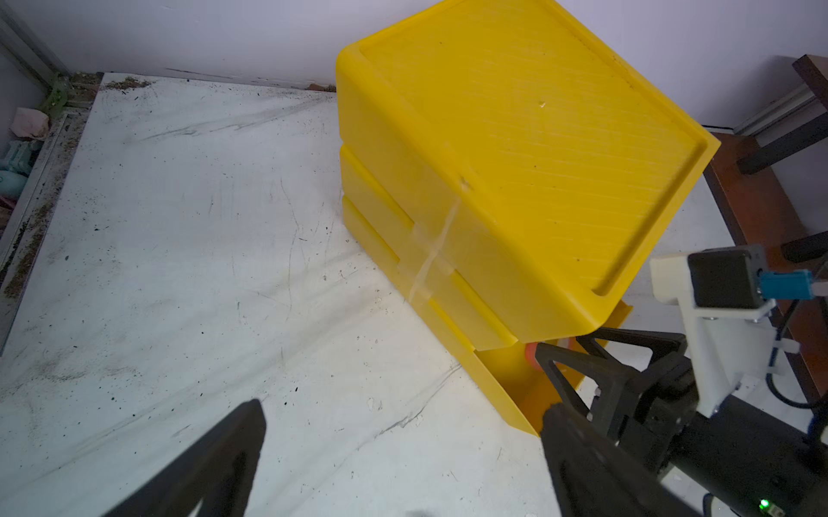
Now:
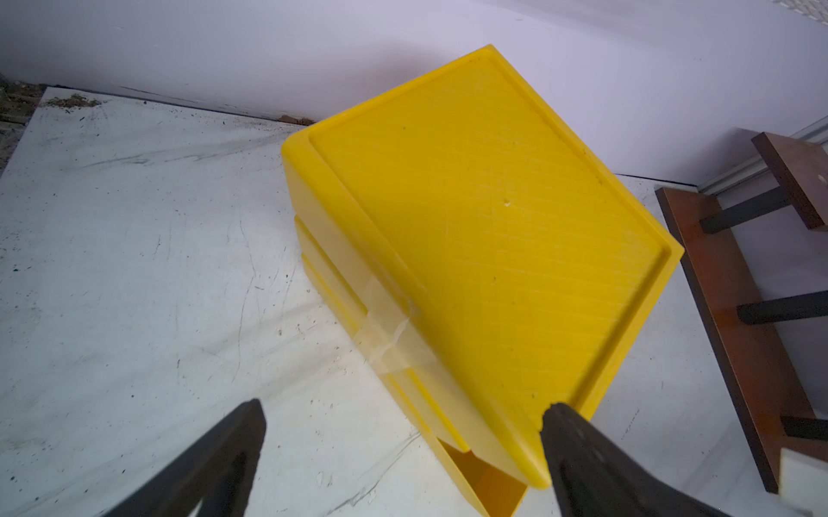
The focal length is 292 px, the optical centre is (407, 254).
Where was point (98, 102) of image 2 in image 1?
[149, 83]
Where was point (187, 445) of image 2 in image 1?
[252, 373]
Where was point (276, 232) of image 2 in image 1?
[313, 189]
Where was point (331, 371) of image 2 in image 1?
[373, 311]
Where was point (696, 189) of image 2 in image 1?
[732, 131]
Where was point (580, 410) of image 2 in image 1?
[622, 271]
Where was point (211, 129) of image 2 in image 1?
[248, 100]
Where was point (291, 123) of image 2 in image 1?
[319, 90]
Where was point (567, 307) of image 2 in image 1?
[605, 191]
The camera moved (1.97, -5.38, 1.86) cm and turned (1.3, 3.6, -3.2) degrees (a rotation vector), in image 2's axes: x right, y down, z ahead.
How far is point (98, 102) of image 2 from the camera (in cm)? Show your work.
Match in image 1: (149, 83)
Lens distortion: small, but non-square pixels can throw off triangulation
Depth by eye: about 36.6 cm
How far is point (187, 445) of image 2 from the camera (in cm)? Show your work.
Match in image 1: (252, 373)
Lens distortion: small, but non-square pixels can throw off triangulation
Depth by eye: about 27.4 cm
